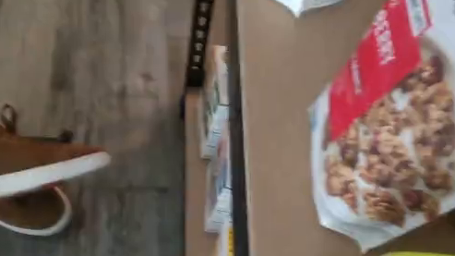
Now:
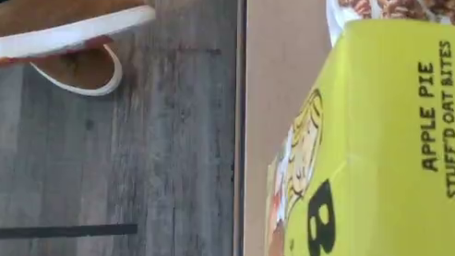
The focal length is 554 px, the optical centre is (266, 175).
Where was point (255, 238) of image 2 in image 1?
out of view
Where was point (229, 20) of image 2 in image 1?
[176, 161]
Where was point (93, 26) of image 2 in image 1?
[50, 172]
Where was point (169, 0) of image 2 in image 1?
[118, 142]
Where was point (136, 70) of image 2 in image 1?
[84, 210]
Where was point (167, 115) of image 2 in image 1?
[115, 252]
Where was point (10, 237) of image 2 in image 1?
out of view
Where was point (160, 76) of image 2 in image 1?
[108, 214]
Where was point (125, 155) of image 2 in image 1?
out of view
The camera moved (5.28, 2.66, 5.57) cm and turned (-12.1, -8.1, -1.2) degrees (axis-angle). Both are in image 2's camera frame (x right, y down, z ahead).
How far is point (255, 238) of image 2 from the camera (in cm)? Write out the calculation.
Same point in image 1: out of view, so can't triangulate
Depth by eye ≈ 28.0 cm
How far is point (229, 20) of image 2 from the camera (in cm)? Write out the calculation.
Same point in image 1: (176, 161)
Lens distortion: small
With the camera's turn undone = (176, 161) rotated by (12.1, 8.1, 1.2) degrees = (256, 41)
Parallax in x = 256 - 229 = 27 px
Pixels from centre = 256 - 266 = -10 px
Depth = (focal length * move right - pixels from centre * move ahead) / parallax = (554 * 5.28 - (-10) * 5.57) / 27 = (2925.12 - (-55.7)) / 27 = 2980.82 / 27 = 110.4 cm
